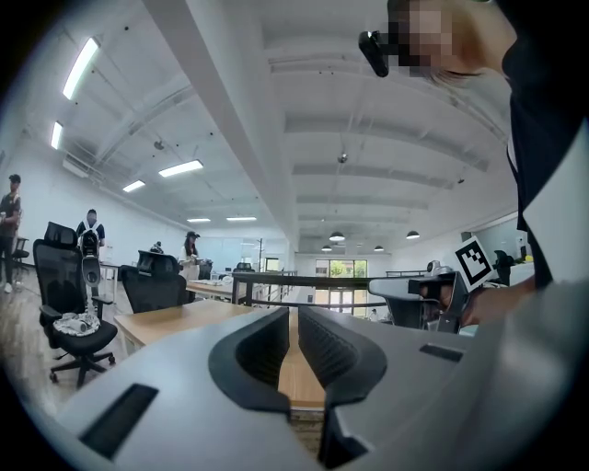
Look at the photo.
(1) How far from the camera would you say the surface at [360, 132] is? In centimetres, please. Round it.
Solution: Depth: 215 cm.
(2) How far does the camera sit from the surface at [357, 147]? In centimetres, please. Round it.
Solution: 274 cm.
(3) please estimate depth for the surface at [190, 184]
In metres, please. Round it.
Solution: Maybe 4.07 m.
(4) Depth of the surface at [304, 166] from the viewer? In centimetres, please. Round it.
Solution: Maybe 367 cm.
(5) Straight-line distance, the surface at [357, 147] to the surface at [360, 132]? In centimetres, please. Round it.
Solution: Straight line: 63 cm.
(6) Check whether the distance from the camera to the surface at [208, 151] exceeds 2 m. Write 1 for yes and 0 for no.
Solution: 1
